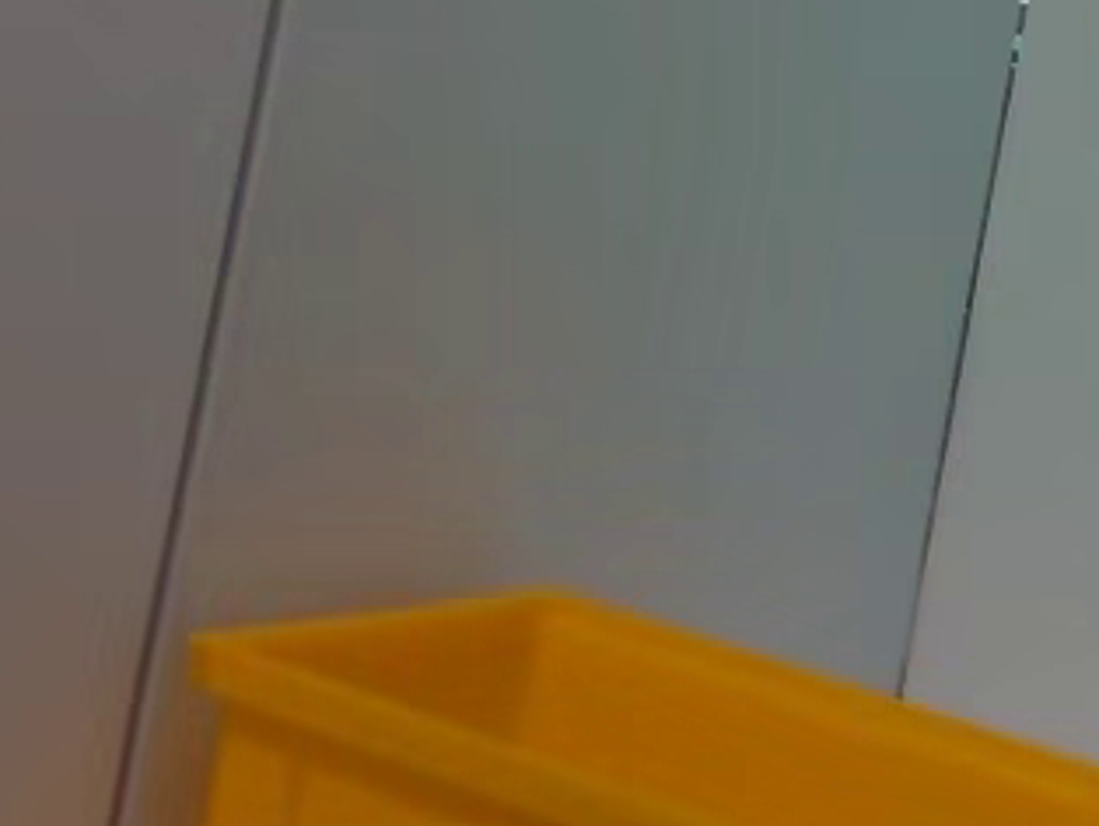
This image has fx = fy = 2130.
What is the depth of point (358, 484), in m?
0.558
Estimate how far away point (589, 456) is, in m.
0.647
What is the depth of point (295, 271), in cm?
52.8
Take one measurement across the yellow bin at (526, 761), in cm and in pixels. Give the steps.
True size ~ 21.1 cm
Edge pixels: (215, 764), (1086, 764)
Apparent size = 1086 - 215 = 871 px
